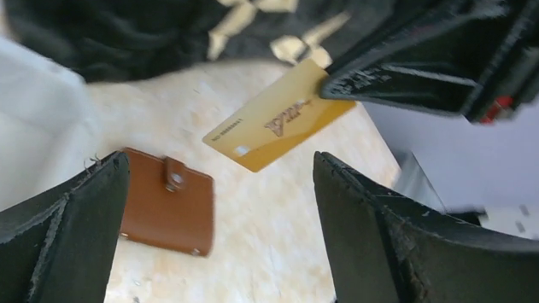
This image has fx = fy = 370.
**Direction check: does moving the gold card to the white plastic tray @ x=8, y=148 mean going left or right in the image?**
left

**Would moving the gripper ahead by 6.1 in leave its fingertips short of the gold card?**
no

